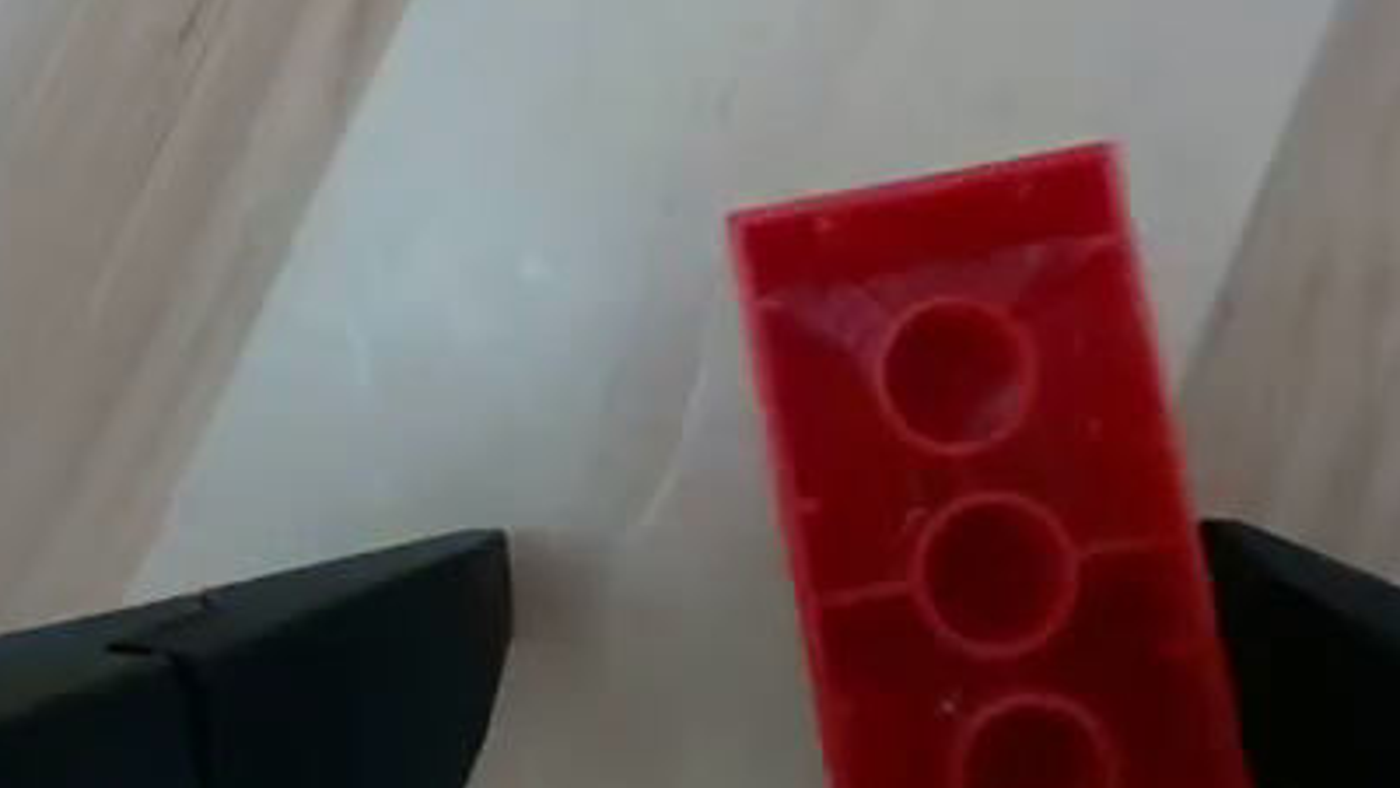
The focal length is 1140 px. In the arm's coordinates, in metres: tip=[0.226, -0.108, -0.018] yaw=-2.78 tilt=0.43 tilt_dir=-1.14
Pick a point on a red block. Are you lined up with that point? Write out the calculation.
Red block: pixel (985, 509)
Going straight down, the gripper lands at: (855, 579)
Offset right in the picture ≈ 0.008 m
Offset up in the picture ≈ 0.008 m
Picture right, in the arm's axes = (cos(yaw), sin(yaw)) = (cos(-2.78), sin(-2.78)) = (-0.935, -0.354)
Picture up, in the arm's axes = (-sin(yaw), cos(yaw)) = (0.354, -0.935)
Move = offset right × picture right + offset up × picture up = 0.008 × (-0.935, -0.354) + 0.008 × (0.354, -0.935) = (-0.005, -0.010) m
New position = tip + move = (0.226, -0.108) + (-0.005, -0.010) = (0.221, -0.118) m
Length of the move = √((-0.005)² + (-0.010)²) = 0.011 m
Lined up (within 0.02 m)? 0.011 < 0.02, so yes
